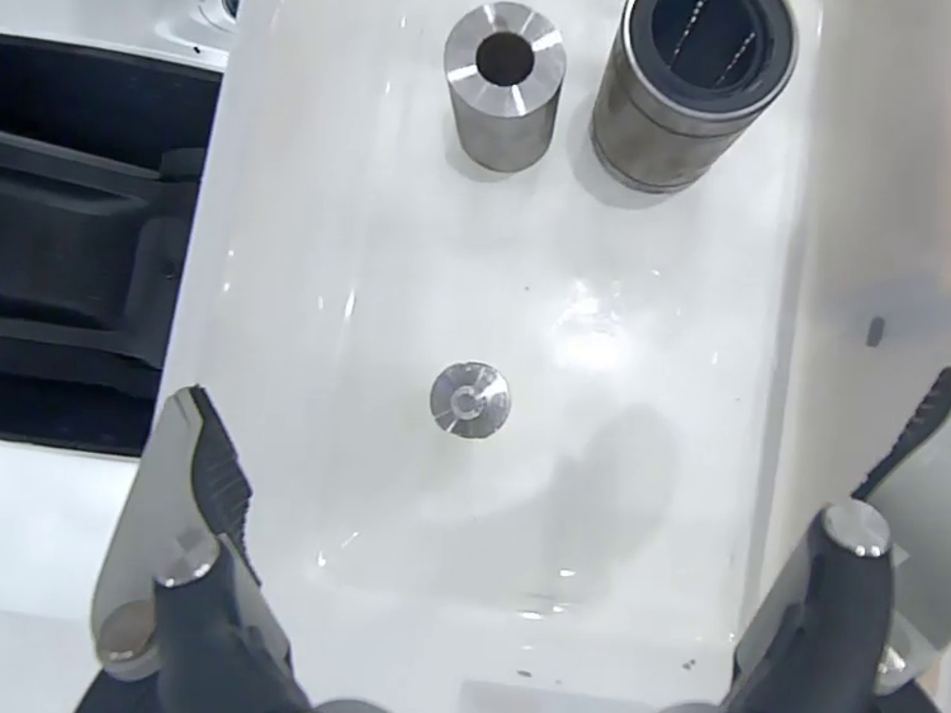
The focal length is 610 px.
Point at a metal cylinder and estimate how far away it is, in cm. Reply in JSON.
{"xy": [706, 39], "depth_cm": 18.8}
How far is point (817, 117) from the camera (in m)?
0.240
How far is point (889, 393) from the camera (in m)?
0.174
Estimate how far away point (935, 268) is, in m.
0.162
